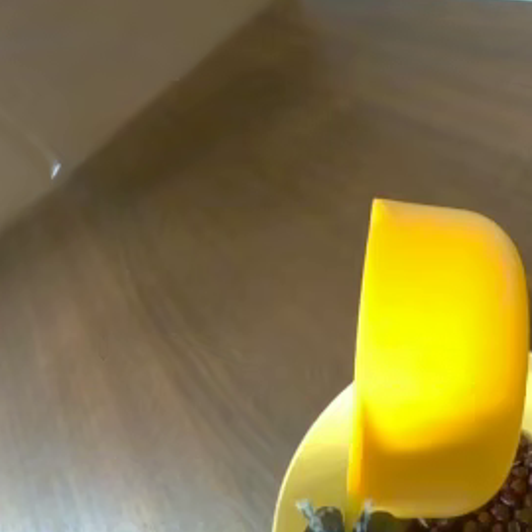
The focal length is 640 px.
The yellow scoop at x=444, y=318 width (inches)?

1.2 in.

